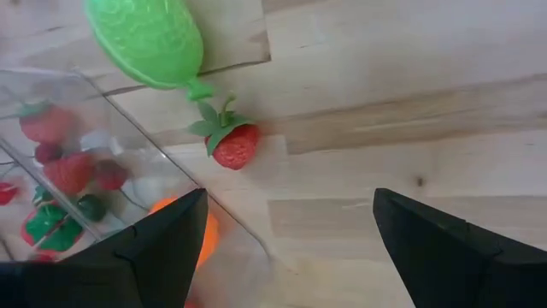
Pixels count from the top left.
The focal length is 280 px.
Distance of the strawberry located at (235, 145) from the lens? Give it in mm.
160 millimetres
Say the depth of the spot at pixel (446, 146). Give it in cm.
14 centimetres
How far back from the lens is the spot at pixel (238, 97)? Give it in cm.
18 centimetres
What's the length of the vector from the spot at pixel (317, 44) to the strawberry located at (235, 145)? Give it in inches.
3 inches
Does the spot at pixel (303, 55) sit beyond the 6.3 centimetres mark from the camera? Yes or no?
yes
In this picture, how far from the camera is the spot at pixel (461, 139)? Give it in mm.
141 millimetres
